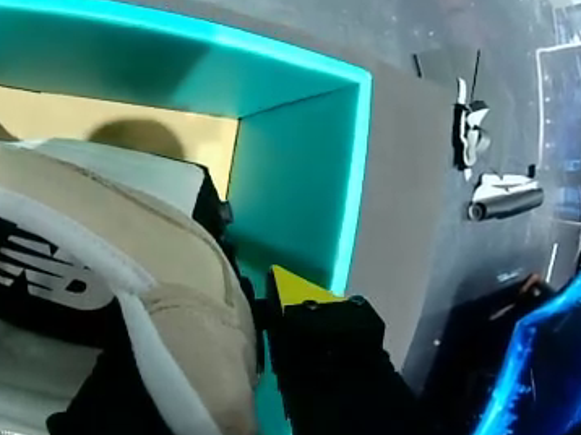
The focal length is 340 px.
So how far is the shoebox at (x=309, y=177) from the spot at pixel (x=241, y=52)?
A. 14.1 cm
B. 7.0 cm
B

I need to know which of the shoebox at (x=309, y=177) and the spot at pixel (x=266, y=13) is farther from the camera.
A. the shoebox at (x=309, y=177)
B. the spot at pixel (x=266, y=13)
B

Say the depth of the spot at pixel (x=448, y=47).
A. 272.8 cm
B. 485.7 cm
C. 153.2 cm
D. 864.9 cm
C

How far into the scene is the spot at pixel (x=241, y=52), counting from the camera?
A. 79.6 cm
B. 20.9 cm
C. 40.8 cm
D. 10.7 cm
D

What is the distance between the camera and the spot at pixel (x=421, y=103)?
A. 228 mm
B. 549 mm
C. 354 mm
C

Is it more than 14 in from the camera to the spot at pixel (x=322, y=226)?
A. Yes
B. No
B

